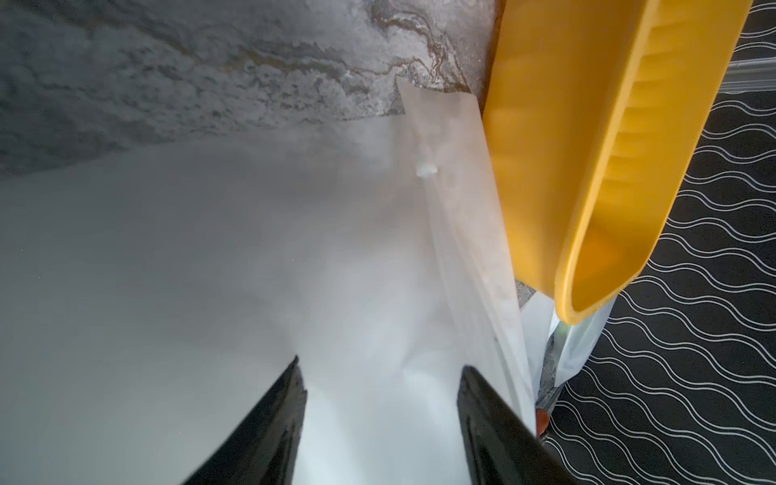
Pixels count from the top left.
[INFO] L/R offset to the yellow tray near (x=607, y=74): 0.081 m right
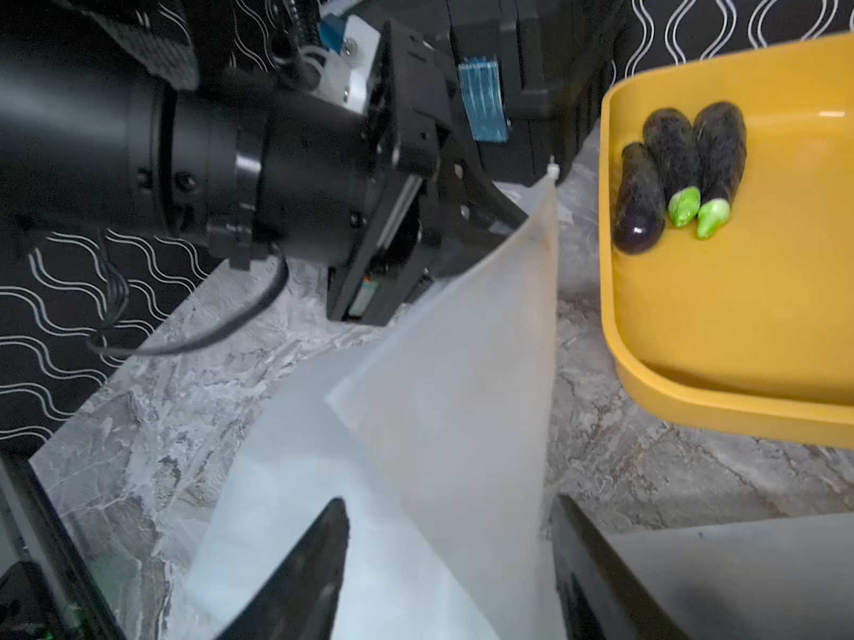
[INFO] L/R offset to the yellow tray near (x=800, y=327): 0.251 m right
